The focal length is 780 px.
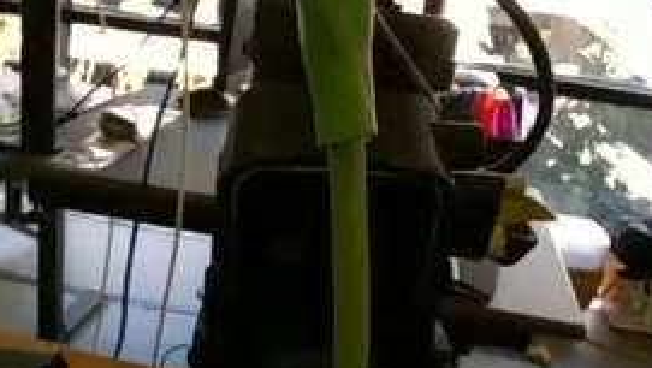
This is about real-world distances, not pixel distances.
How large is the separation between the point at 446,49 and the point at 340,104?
12.4 centimetres

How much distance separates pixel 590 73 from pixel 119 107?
277.3 centimetres

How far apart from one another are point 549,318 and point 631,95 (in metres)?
2.809

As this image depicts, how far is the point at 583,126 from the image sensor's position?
11.839ft

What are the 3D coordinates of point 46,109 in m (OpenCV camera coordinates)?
(-0.378, -0.100, 1.047)

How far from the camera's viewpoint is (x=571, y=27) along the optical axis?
138.49 inches

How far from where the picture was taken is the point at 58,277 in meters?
2.401

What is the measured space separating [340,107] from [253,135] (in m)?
0.077

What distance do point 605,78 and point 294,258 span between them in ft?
11.871

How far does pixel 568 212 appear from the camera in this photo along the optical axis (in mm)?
3721

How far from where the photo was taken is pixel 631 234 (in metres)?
3.550

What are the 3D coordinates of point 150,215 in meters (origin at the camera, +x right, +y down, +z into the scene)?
(-0.228, 0.041, 0.997)

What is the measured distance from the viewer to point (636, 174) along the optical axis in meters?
3.630

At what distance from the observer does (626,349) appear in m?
3.383

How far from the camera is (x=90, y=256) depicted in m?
2.915

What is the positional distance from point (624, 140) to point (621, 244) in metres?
0.458

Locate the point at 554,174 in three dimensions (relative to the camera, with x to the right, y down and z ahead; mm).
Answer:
(1038, -33, 3684)

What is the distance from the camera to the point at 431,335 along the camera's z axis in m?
0.178
